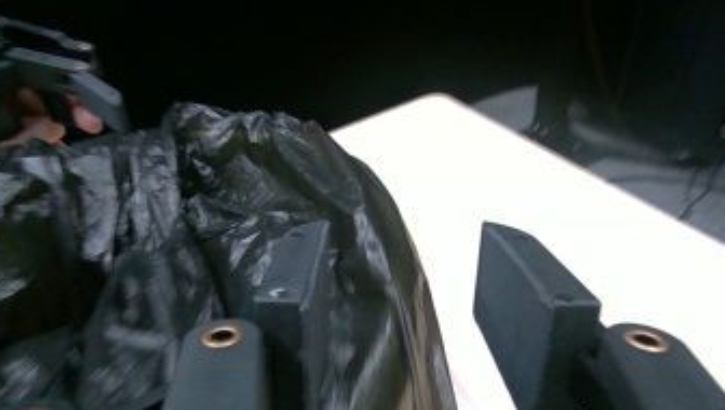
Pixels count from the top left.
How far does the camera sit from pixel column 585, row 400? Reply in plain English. Pixel column 585, row 400 is at a depth of 6.8 centimeters.
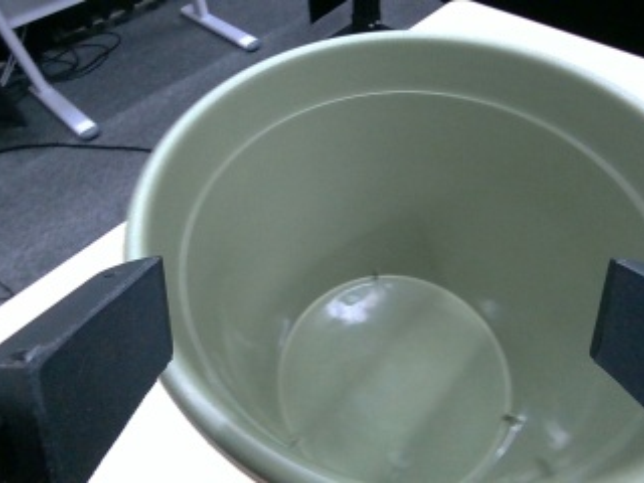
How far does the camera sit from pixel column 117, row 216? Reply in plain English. Pixel column 117, row 216 is at a depth of 135.2 centimeters.
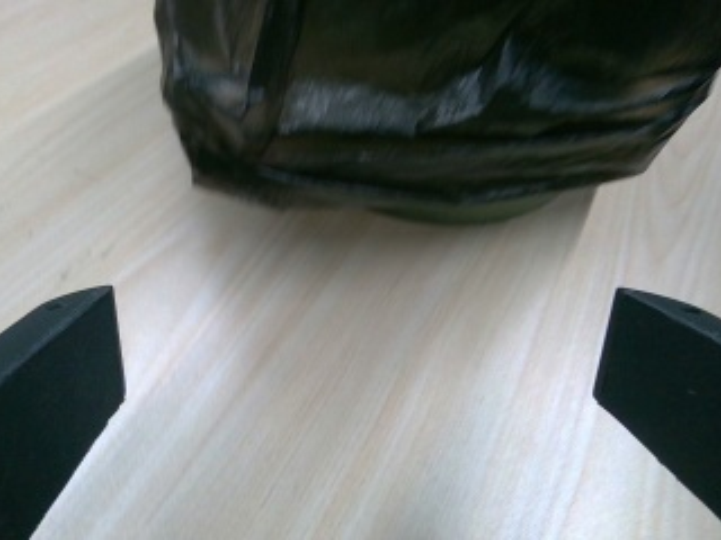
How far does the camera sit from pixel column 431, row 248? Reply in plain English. Pixel column 431, row 248 is at a depth of 22.3 centimeters.
